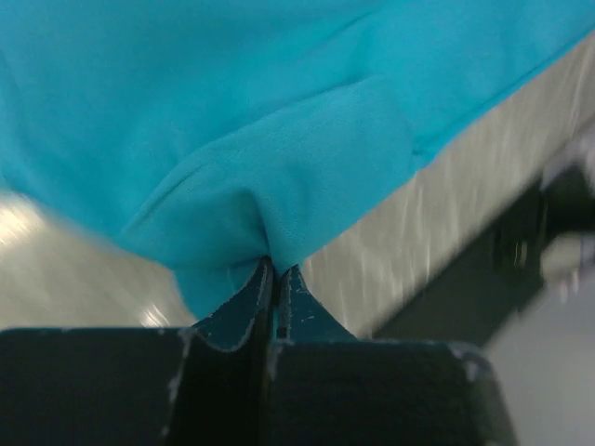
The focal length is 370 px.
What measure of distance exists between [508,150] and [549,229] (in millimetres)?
113

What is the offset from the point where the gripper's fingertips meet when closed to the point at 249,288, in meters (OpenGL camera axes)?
(-0.008, -0.001, 0.040)

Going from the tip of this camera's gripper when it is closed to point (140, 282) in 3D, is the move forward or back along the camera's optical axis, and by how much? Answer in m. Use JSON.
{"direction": "forward", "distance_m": 0.113}

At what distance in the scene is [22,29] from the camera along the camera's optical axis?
0.694 ft

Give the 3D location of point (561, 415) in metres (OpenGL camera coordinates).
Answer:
(0.358, -0.257, -0.485)

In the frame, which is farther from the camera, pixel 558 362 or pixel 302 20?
pixel 558 362

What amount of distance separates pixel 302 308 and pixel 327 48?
24.9 cm

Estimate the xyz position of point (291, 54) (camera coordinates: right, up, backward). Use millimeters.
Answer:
(-4, 130, -275)

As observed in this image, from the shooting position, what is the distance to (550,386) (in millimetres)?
476

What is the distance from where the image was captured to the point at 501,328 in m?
0.435

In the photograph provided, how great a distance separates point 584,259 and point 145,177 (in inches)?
22.14

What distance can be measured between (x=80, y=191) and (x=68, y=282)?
62mm

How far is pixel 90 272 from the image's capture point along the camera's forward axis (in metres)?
0.249

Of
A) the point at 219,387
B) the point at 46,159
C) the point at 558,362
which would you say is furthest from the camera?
the point at 558,362

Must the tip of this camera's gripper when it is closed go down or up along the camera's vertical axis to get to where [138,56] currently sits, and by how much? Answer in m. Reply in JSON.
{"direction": "up", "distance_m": 0.129}

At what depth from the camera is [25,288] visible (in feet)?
0.765

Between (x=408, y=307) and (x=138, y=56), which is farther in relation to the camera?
(x=408, y=307)

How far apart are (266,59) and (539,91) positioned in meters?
0.393

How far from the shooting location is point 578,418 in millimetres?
502

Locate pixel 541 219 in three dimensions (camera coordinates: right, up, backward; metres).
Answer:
(0.307, 0.007, -0.451)

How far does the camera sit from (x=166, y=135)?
9.72 inches

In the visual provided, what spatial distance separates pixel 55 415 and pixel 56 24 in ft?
0.864

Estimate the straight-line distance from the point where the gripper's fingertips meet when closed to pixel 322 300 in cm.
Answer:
18.7

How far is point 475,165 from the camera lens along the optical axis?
0.413m

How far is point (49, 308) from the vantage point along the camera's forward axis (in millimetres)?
239

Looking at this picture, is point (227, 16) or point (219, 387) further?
point (227, 16)

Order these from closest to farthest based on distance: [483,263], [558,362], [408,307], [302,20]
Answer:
[302,20]
[408,307]
[483,263]
[558,362]
